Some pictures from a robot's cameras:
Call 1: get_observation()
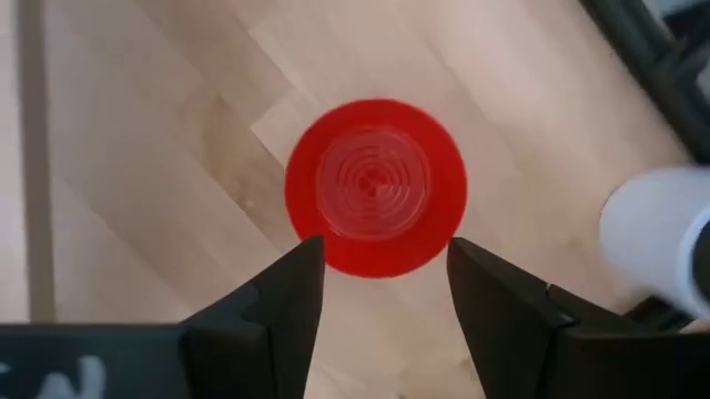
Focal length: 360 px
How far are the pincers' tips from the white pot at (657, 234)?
My estimate: 24.3 cm.
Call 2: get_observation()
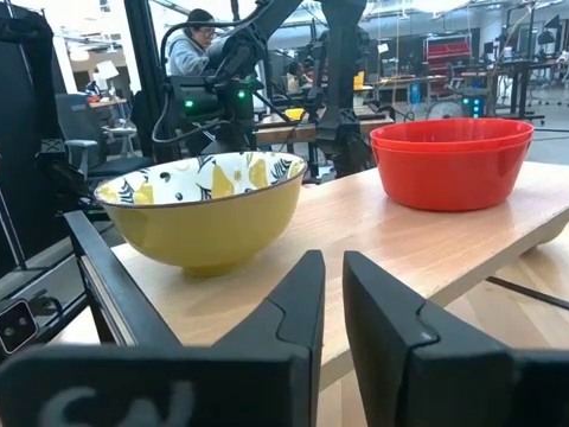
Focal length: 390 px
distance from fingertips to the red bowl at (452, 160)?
That's about 18.2 cm.
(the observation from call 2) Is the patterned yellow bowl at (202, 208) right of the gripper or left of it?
For the patterned yellow bowl at (202, 208), it's left.
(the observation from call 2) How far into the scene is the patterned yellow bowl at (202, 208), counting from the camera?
Roughly 17.0 cm from the viewpoint.
